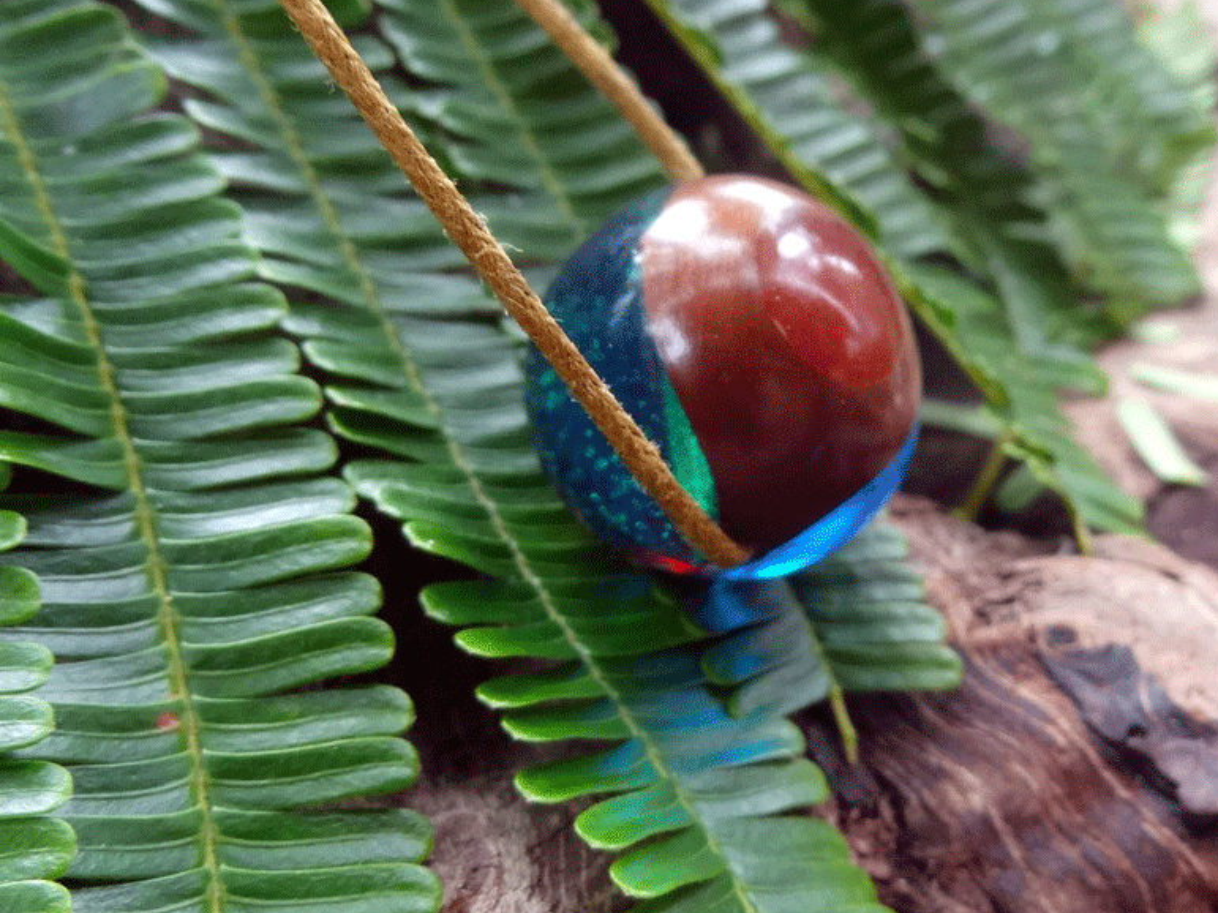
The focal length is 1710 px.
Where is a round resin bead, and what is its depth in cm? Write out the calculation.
Pixel: (732, 373)
Edges: (643, 199), (827, 550)
Size in the image = √((827 − 643)² + (550 − 199)²) = 396 px
Actual size ≈ 2.0 cm
Distance from the camera = focal length × actual size / size in the image = 1710 × 2.0 / 396 = 8.6 cm
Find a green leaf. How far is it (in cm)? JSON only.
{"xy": [1157, 443], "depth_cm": 11.4}
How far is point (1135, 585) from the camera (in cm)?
10.0
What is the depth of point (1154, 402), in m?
0.119
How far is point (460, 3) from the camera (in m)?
0.105
